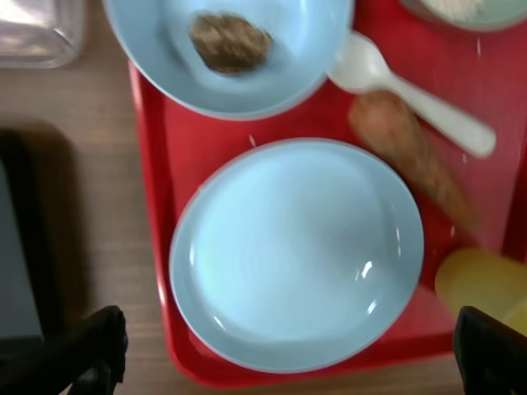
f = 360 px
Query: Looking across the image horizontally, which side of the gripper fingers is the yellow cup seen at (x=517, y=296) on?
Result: right
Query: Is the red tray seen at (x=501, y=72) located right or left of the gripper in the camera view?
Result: right
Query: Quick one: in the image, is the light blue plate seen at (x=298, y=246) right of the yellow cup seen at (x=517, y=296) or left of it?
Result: left
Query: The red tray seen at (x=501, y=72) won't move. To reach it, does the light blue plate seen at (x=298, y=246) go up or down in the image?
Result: up
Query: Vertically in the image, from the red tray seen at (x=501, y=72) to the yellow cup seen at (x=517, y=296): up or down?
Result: down
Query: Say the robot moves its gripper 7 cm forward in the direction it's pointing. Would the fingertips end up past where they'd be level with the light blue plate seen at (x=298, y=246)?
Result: no
